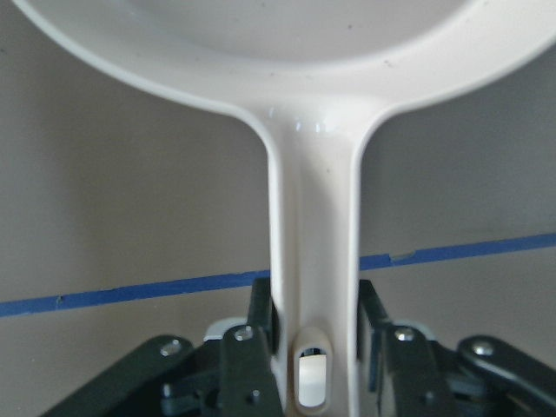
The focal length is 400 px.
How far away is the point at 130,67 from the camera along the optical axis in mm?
143

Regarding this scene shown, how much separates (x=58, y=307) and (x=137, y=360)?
150mm

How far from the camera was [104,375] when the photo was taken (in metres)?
0.090

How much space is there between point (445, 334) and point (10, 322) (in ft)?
0.845

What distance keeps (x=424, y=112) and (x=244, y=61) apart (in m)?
0.099

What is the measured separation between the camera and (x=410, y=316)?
0.829 feet

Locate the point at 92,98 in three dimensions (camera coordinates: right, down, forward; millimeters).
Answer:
(-87, -50, 185)

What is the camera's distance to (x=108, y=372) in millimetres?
92

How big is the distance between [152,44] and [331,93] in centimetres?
7.4

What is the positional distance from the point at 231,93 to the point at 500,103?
153 millimetres

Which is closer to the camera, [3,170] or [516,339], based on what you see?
[3,170]

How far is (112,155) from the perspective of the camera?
195 millimetres

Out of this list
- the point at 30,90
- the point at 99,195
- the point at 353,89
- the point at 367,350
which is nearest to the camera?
the point at 367,350

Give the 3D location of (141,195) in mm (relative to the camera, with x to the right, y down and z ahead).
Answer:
(-71, -6, 203)

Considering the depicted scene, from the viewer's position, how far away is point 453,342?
0.265 meters

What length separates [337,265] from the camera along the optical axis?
0.474ft

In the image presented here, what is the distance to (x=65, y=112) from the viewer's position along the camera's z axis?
18.5 cm

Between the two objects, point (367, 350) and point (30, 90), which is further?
point (30, 90)

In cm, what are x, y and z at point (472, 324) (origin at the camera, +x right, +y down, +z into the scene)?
(12.4, 7.7, 26.3)

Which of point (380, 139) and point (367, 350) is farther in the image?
point (380, 139)

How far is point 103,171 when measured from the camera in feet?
0.647

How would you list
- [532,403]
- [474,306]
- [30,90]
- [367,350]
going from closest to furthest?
[532,403], [367,350], [30,90], [474,306]

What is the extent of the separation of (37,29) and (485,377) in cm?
20.9
